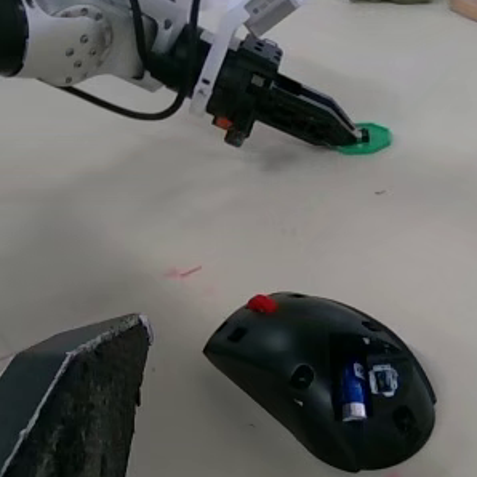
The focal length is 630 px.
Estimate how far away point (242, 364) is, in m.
0.264
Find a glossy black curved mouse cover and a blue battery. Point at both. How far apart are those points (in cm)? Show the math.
Glossy black curved mouse cover: at (309, 356), depth: about 25.0 cm
Blue battery: at (352, 378), depth: about 24.3 cm
Offset in the image plane: about 1.8 cm
Depth offset = 25.0 - 24.3 = 0.7 cm
Distance = sqrt(offset in the image plane^2 + depth offset^2) = sqrt(1.8^2 + 0.7^2) = 1.9 cm
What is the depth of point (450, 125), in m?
0.476
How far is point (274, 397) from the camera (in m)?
0.252
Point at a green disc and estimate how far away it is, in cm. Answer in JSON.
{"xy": [380, 138], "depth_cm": 45.5}
